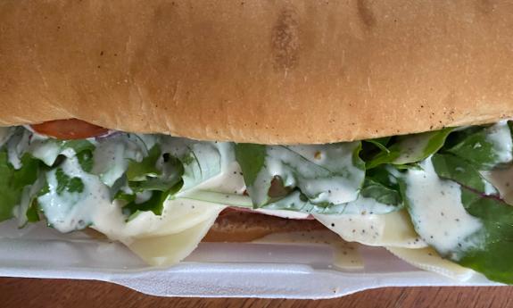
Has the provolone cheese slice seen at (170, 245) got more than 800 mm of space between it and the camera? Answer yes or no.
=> no
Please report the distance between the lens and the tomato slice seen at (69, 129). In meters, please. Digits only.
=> 0.329
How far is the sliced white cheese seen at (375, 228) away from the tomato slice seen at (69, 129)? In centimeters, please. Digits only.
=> 12.3
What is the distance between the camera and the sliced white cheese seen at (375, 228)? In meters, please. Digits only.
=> 0.360
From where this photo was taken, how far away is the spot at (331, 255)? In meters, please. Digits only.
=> 0.370
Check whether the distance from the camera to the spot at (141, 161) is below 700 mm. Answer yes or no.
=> yes
